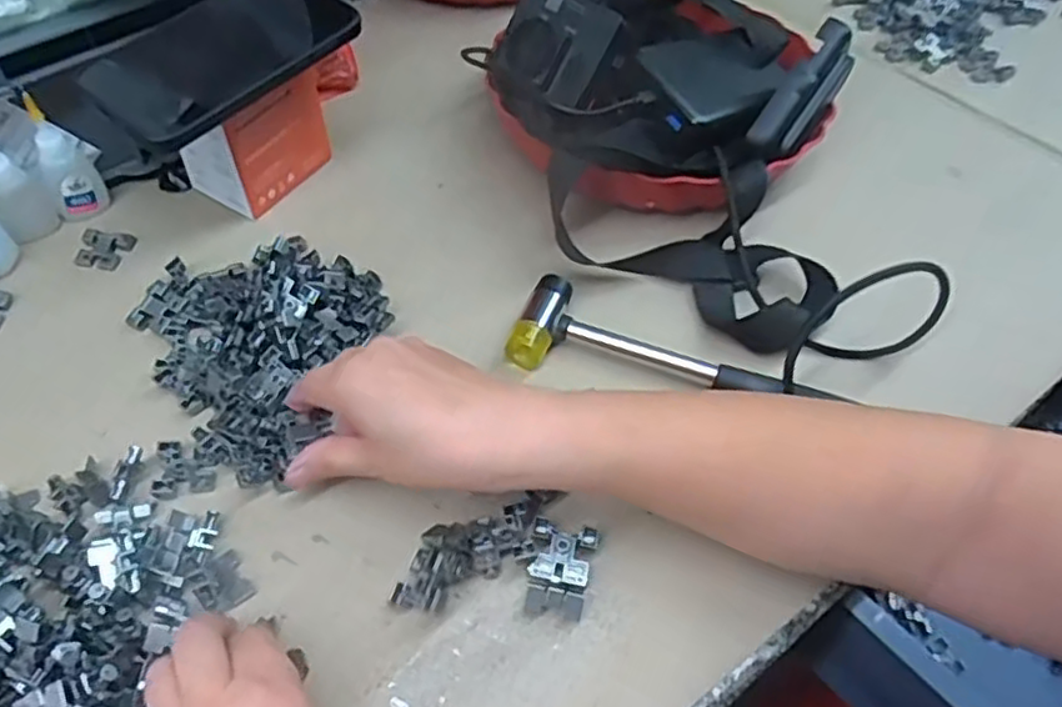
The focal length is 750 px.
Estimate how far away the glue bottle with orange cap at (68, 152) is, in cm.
49.2
